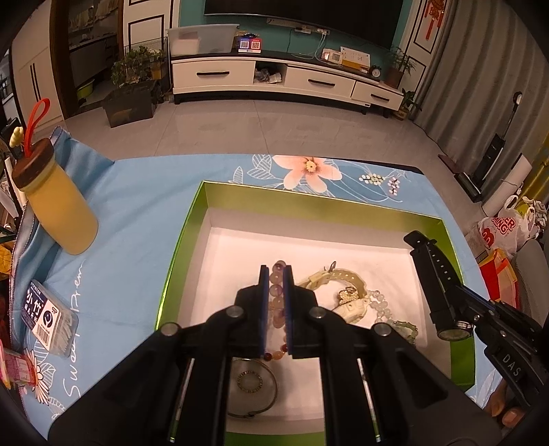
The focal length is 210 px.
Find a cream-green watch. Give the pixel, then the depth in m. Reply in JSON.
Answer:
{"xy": [343, 291], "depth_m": 0.195}

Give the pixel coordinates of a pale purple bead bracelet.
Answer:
(277, 278)

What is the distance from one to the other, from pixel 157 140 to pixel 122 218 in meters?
1.060

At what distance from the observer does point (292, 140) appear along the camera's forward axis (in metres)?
1.206

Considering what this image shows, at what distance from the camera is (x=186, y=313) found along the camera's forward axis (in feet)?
0.510

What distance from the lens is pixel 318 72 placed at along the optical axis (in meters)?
1.313

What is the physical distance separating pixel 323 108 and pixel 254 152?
3.077ft

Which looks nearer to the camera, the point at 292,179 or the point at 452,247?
the point at 452,247

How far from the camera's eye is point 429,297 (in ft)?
0.374

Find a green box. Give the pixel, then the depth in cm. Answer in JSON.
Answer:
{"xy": [185, 236], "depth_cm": 15.0}

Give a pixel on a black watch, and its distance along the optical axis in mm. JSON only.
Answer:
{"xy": [436, 274], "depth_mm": 113}

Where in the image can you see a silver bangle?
(252,388)

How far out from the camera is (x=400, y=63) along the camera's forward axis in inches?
55.80

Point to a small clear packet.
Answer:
[48,319]

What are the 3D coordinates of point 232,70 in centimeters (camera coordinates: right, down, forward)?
(-30.0, -104.2, 120.6)

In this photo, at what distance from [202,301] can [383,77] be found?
2366 millimetres

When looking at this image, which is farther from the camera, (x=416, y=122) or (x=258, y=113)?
(x=416, y=122)

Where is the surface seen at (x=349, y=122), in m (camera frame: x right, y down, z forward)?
(0.617, -0.777, 1.528)

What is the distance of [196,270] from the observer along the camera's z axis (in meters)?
0.187

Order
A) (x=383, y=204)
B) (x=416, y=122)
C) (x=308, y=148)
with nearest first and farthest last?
(x=383, y=204) < (x=308, y=148) < (x=416, y=122)

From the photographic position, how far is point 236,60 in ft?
3.766

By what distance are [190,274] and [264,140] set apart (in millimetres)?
1115

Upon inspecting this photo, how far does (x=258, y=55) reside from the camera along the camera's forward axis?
1.175 meters
